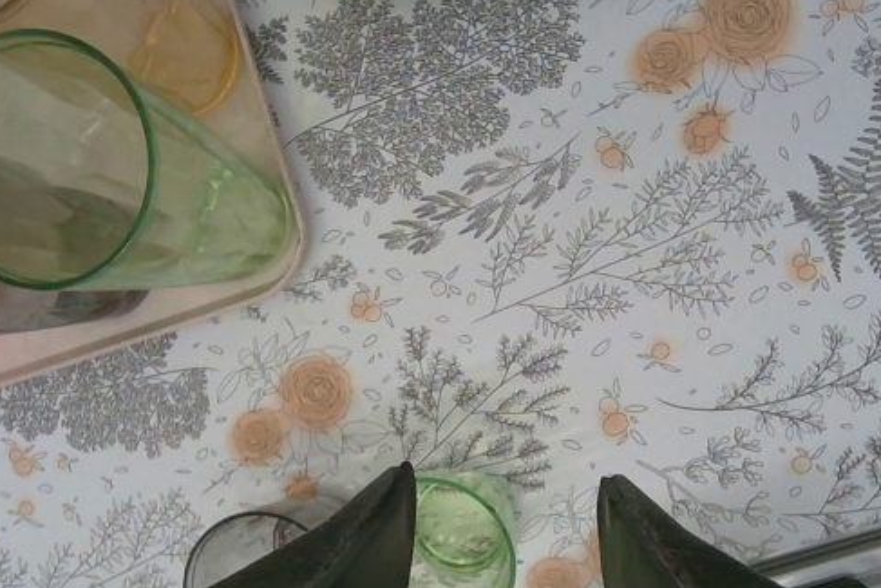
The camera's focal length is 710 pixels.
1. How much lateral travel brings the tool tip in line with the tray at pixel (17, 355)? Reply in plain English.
In the left-right direction, the tray at pixel (17, 355) is displaced from the claw by 27.4 cm to the left.
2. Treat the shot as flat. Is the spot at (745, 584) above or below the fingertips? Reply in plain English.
The spot at (745, 584) appears below the fingertips in the shot.
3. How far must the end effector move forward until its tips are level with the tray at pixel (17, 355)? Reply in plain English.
Looking down the gripper's axis, the fingertips are behind the tray at pixel (17, 355) by 18.6 cm.
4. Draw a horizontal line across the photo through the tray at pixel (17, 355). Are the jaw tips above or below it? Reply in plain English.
The jaw tips appear below the tray at pixel (17, 355) in the photo.
